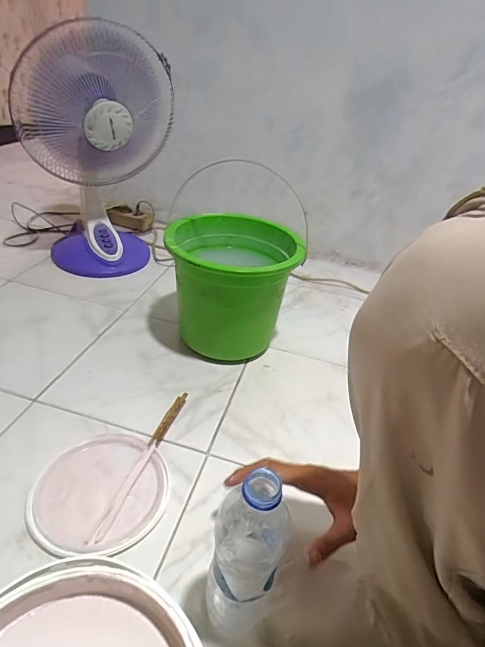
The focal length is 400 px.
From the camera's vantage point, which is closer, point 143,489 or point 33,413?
point 143,489

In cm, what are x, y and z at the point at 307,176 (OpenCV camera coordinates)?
(18.3, -41.2, 113.8)

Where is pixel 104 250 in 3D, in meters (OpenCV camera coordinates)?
(-0.357, -0.188, 1.046)

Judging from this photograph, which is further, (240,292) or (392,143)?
(392,143)

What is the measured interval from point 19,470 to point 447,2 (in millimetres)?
1246

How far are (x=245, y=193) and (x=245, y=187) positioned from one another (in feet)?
0.058

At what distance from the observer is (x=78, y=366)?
0.738m

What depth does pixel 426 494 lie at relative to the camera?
225mm

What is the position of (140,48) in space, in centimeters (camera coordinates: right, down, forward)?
(-21.8, -59.0, 86.7)

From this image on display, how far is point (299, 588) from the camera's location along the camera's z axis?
0.447 meters

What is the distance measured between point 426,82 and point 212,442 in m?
0.993

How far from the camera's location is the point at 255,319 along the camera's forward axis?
755 mm

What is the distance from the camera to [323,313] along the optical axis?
1009 mm

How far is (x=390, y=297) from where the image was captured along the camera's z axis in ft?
0.635

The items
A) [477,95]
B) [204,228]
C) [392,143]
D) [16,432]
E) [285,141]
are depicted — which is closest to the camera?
[16,432]

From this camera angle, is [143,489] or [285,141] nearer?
[143,489]

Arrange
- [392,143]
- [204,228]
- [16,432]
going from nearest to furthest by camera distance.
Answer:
[16,432], [204,228], [392,143]

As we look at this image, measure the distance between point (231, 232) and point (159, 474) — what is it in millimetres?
501

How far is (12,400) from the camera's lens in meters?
0.670

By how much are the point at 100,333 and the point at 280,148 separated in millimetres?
773

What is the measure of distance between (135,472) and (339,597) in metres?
0.300

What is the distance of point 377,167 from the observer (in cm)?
110.7

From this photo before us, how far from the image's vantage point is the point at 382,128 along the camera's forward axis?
3.490 feet
